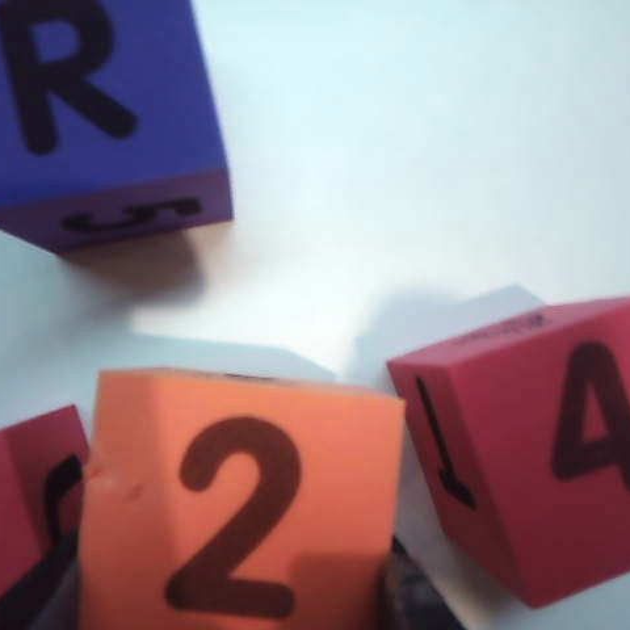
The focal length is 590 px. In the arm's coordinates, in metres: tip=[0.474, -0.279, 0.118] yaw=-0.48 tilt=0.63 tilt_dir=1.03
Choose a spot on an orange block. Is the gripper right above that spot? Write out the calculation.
Orange block: at (240, 492)
Spot straight below the gripper: (232, 555)
Error right in the image: about 0.002 m
Error up in the image: about 0.010 m
Image right, in the arm's axes = (cos(yaw), sin(yaw)) = (cos(-0.48), sin(-0.48)) = (0.887, -0.462)
Image up, in the arm's axes = (-sin(yaw), cos(yaw)) = (0.462, 0.887)
Move = error right * image right + error up * image up = 0.002 * (0.887, -0.462) + 0.010 * (0.462, 0.887) = (0.006, 0.008) m
Goal = tip + move = (0.474, -0.279) + (0.006, 0.008) = (0.480, -0.271) m
Length of the move = sqrt(0.006^2 + 0.008^2) = 0.010 m
Lined up (within 0.02 m)? 0.010 < 0.02, so yes
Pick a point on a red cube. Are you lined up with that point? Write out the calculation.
Red cube: at (555, 416)
Spot straight below the gripper: (232, 555)
Error right in the image: about 0.063 m
Error up in the image: about 0.022 m
Image right, in the arm's axes = (cos(yaw), sin(yaw)) = (cos(-0.48), sin(-0.48)) = (0.887, -0.462)
Image up, in the arm's axes = (-sin(yaw), cos(yaw)) = (0.462, 0.887)
Move = error right * image right + error up * image up = 0.063 * (0.887, -0.462) + 0.022 * (0.462, 0.887) = (0.066, -0.010) m
Goal = tip + move = (0.474, -0.279) + (0.066, -0.010) = (0.540, -0.289) m
Length of the move = sqrt(0.066^2 + (-0.010)^2) = 0.067 m
Lined up (within 0.02 m)? 0.067 >= 0.02, so no
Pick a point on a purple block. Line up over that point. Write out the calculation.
Purple block: at (83, 110)
Spot straight below the gripper: (232, 555)
Error right in the image: about -0.032 m
Error up in the image: about 0.078 m
Image right, in the arm's axes = (cos(yaw), sin(yaw)) = (cos(-0.48), sin(-0.48)) = (0.887, -0.462)
Image up, in the arm's axes = (-sin(yaw), cos(yaw)) = (0.462, 0.887)
Move = error right * image right + error up * image up = -0.032 * (0.887, -0.462) + 0.078 * (0.462, 0.887) = (0.008, 0.084) m
Goal = tip + move = (0.474, -0.279) + (0.008, 0.084) = (0.482, -0.195) m
Length of the move = sqrt(0.008^2 + 0.084^2) = 0.084 m
Lined up before the move (within 0.02 m)? 0.084 >= 0.02, so no
